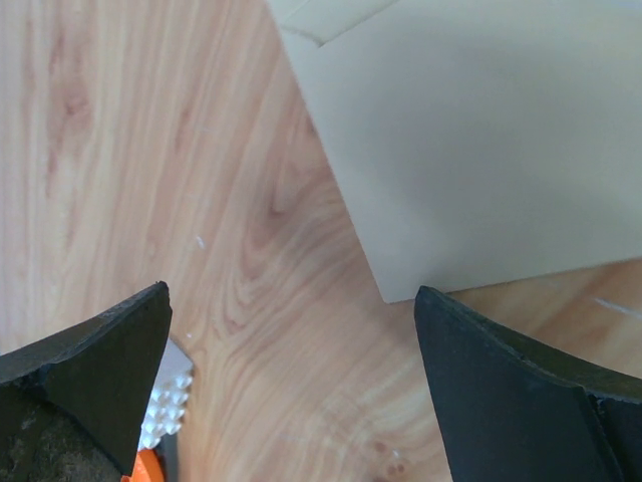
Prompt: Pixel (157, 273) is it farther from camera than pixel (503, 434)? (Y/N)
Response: Y

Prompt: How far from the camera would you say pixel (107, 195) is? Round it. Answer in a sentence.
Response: Its depth is about 27 cm.

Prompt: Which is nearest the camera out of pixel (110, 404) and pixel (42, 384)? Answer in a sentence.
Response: Pixel (42, 384) is nearer.

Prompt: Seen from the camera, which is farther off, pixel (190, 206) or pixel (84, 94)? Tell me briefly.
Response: Pixel (84, 94), by depth.

